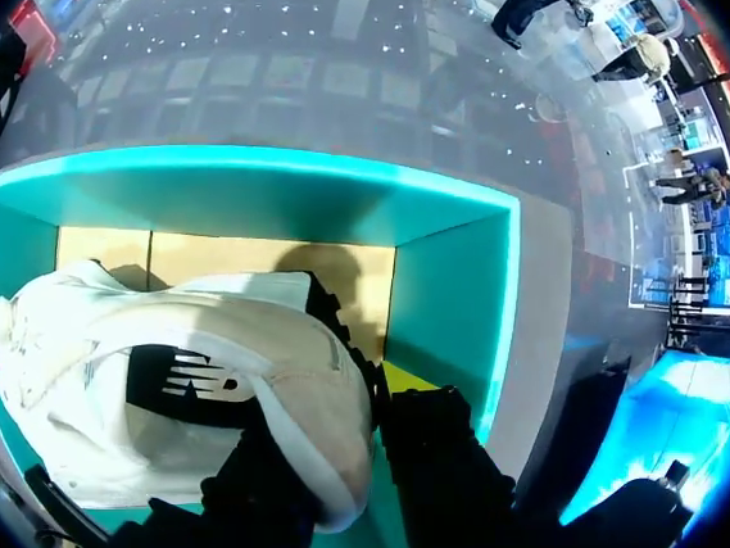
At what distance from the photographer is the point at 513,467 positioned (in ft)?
0.97

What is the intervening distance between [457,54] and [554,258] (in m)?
0.30

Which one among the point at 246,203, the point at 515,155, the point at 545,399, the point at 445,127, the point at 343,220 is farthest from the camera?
the point at 545,399

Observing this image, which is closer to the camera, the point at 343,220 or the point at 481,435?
the point at 481,435

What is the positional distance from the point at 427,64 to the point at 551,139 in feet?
0.71

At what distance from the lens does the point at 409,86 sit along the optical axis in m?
0.24

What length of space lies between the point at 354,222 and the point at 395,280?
0.09 meters

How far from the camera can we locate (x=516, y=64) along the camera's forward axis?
28.6cm

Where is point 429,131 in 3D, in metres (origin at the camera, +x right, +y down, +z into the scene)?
(0.066, -0.145, 0.246)

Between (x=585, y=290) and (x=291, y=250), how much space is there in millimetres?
418

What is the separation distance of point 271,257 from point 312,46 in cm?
23.1

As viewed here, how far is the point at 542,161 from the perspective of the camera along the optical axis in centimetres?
29.1

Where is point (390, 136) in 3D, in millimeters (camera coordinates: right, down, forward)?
(25, -131, 236)

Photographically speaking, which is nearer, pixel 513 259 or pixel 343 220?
pixel 513 259

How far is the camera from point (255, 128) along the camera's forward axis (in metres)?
0.20

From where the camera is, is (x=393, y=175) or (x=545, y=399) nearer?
(x=393, y=175)

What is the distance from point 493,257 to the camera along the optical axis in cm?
10.7

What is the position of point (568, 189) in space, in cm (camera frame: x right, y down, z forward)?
(30.5, -12.3, 30.7)

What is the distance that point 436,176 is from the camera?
90 millimetres

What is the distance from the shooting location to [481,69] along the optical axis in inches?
10.49

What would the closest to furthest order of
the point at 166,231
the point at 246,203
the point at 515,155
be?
the point at 246,203 → the point at 166,231 → the point at 515,155

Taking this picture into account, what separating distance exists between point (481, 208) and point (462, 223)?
28 mm

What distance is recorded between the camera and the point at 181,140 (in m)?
0.18
